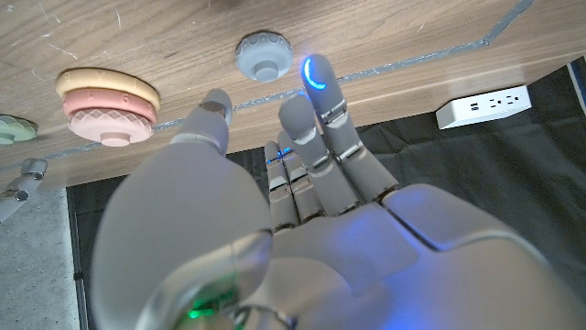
### Where along the depth axis is the grey disc at pixel (x=263, y=56), counting from the camera?
~7.9 inches

### Where along the depth axis is point (x=185, y=64), counting from the camera?
~8.6 inches

### Where along the depth axis is point (x=104, y=62), counting from the camera?
~7.9 inches

### Where along the depth axis is point (x=414, y=137), counting from the camera?
~20.0 inches

### Where along the depth axis is point (x=469, y=139), counting from the camera?
~19.1 inches

